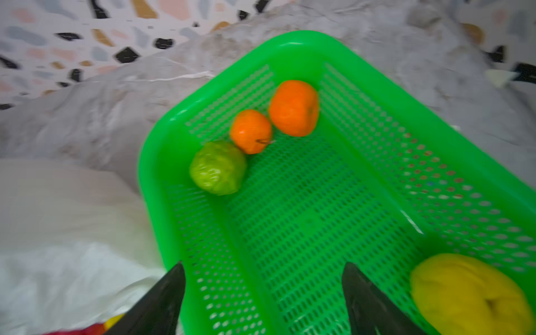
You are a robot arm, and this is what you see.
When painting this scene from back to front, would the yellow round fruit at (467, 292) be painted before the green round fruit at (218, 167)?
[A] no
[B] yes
[A]
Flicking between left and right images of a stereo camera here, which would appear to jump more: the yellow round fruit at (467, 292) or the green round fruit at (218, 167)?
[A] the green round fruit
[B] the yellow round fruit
[B]
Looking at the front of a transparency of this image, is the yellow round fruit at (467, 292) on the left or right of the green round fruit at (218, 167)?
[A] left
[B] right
[B]
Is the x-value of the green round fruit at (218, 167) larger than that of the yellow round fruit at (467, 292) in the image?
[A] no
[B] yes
[A]
